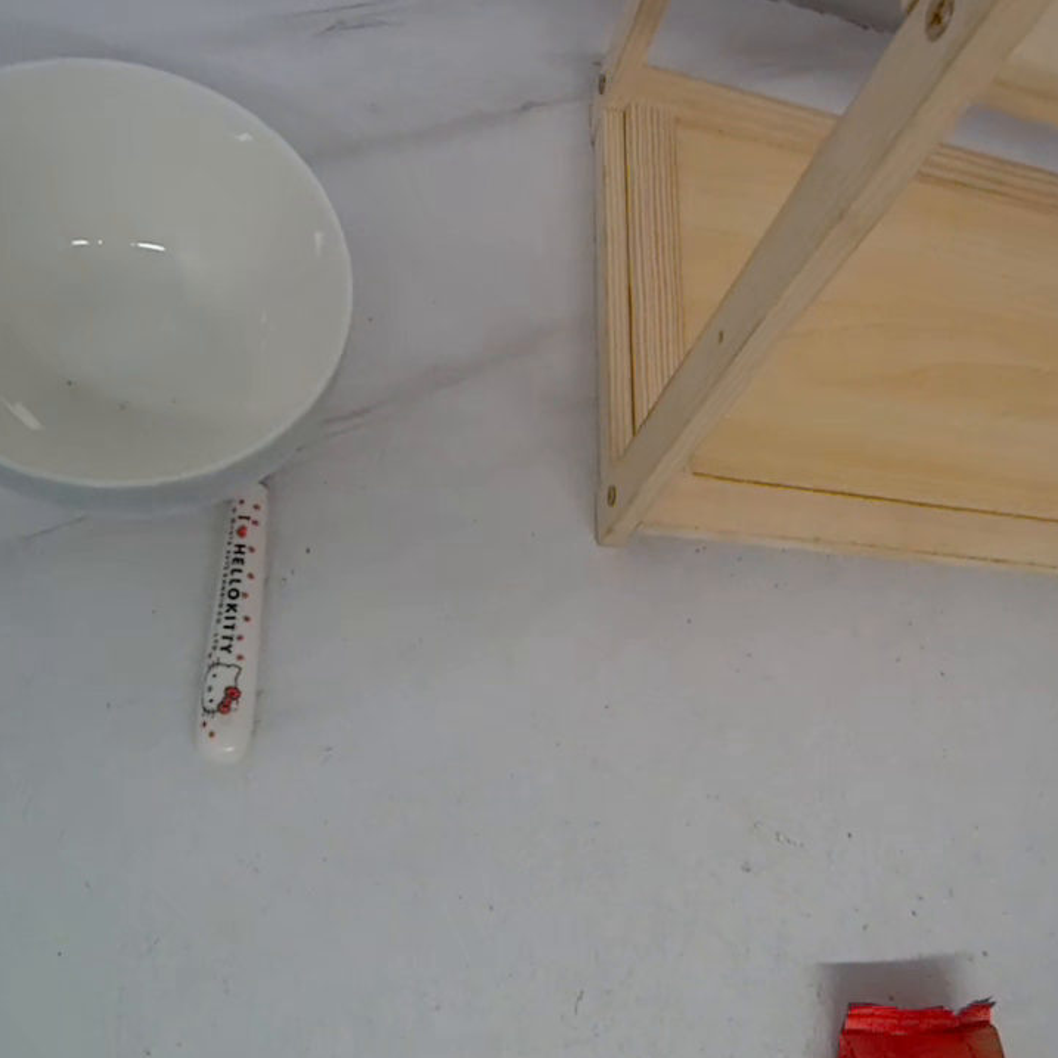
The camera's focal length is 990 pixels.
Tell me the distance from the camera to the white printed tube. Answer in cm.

28.9 centimetres

